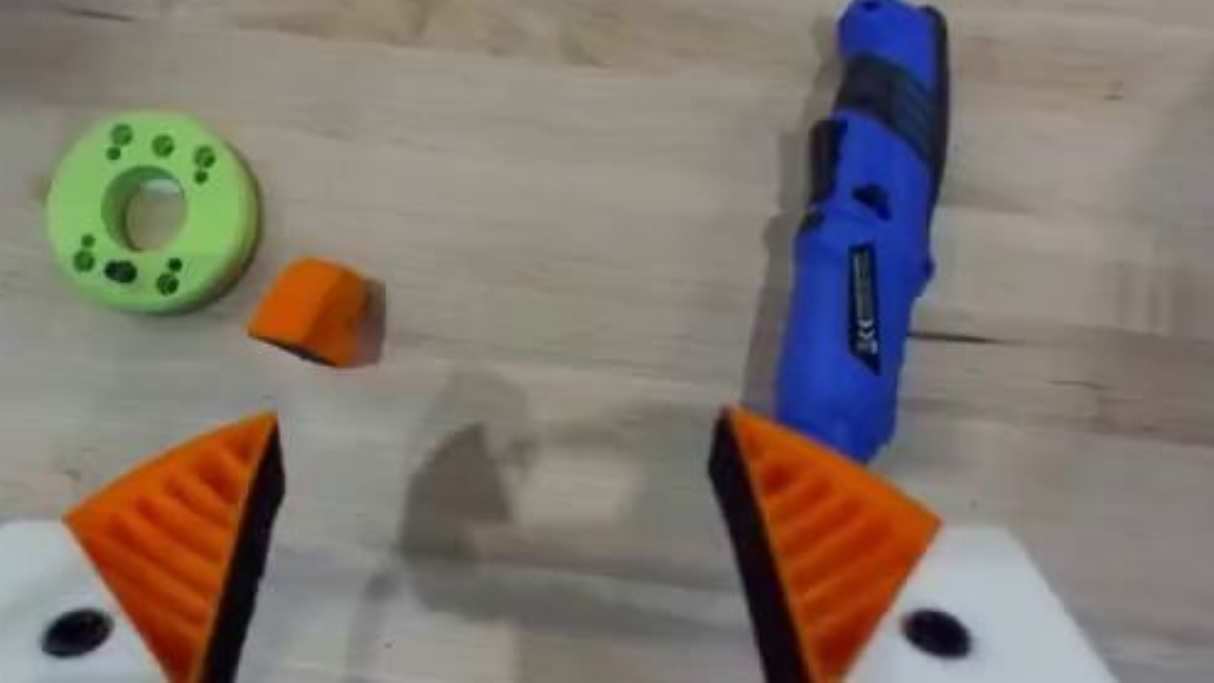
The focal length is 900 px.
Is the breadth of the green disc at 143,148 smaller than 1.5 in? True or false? False
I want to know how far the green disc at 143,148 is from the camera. Approx. 15.4 in
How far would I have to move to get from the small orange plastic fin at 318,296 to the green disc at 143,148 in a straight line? Approx. 5.0 in
